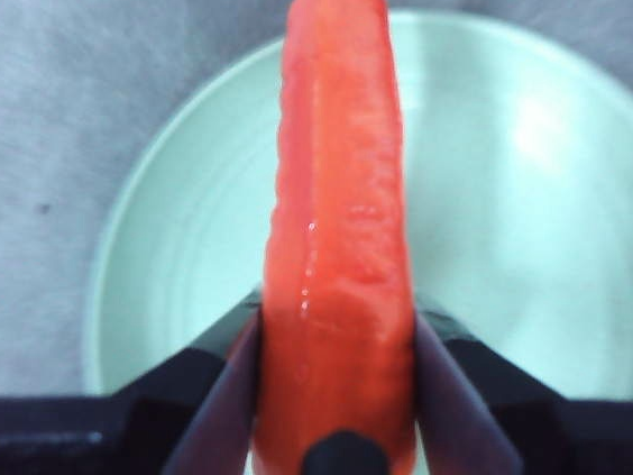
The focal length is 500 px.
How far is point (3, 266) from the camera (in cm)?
22.9
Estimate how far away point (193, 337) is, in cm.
19.8
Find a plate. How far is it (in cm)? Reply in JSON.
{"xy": [530, 194], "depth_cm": 18.1}
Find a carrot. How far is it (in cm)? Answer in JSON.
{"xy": [333, 184], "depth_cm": 10.4}
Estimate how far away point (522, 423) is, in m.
0.06
